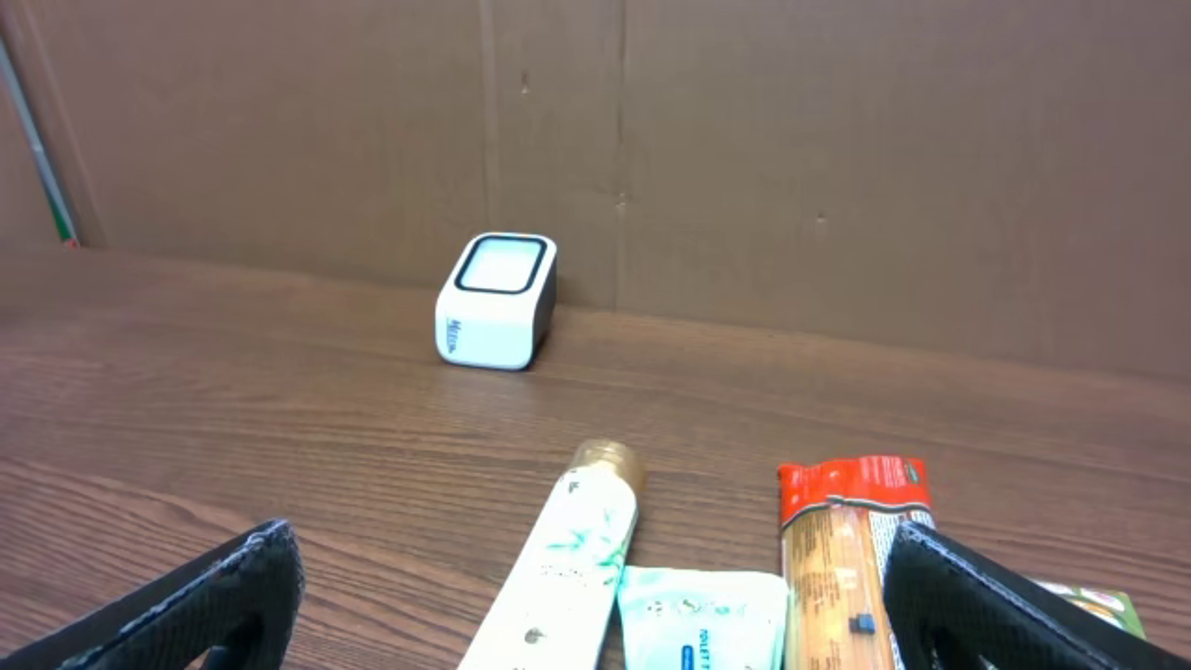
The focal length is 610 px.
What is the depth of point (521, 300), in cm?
51.7
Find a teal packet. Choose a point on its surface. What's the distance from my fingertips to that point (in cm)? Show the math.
Where the fingertips would meet: at (588, 554), depth ≈ 9.5 cm
Teal packet: at (700, 616), depth ≈ 26.9 cm
Forward = object depth - fingertip depth = 26.9 - 9.5 = 17.4 cm
Right of the fingertips ≈ 5.0 cm
Down from the fingertips ≈ 9.3 cm
Straight-line distance = √(forward² + right² + down²) = √(17.4² + 5.0² + 9.3²) = 20.4 cm
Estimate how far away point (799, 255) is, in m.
0.582
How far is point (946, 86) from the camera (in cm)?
49.1
